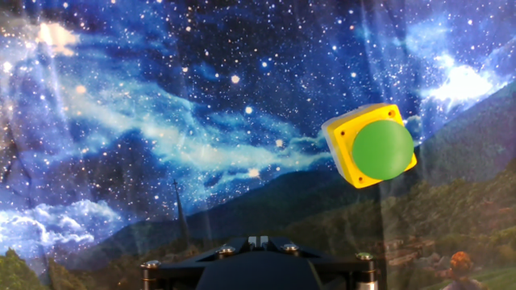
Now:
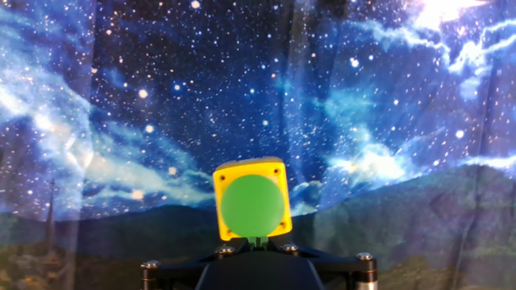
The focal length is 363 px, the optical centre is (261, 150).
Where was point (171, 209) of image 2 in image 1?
[286, 177]
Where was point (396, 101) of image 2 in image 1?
[470, 21]
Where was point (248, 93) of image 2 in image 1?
[331, 51]
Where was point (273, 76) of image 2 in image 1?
[352, 27]
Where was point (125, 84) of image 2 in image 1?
[216, 75]
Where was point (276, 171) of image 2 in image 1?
[389, 113]
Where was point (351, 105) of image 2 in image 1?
[430, 35]
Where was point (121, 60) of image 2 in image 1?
[207, 53]
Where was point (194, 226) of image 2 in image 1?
[311, 187]
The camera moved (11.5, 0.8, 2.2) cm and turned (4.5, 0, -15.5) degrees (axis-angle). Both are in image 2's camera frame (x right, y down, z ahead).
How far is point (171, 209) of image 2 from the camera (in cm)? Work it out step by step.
In image 1: (286, 177)
Lens distortion: small
With the camera's turn undone = (286, 177) rotated by (-4.5, 0, 15.5) degrees = (274, 211)
Shift in x = 274 - 171 = 103 px
Pixels from centre = 274 - 261 = 13 px
Depth = (focal length * move right - pixels from centre * move ahead) / shift = (363 * 11.5 - 13 * 2.2) / 103 = (4174.5 - 28.6) / 103 = 4145.9 / 103 = 40.3 cm
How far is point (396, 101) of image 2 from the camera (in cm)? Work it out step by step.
In image 1: (470, 21)
Lens distortion: small
With the camera's turn undone = (470, 21) rotated by (-4.5, 0, 15.5) degrees = (489, 111)
Shift in x = 489 - 396 = 93 px
Pixels from centre = 489 - 261 = 228 px
Depth = (focal length * move right - pixels from centre * move ahead) / shift = (363 * 11.5 - 228 * 2.2) / 93 = (4174.5 - 501.6) / 93 = 3672.9 / 93 = 39.5 cm
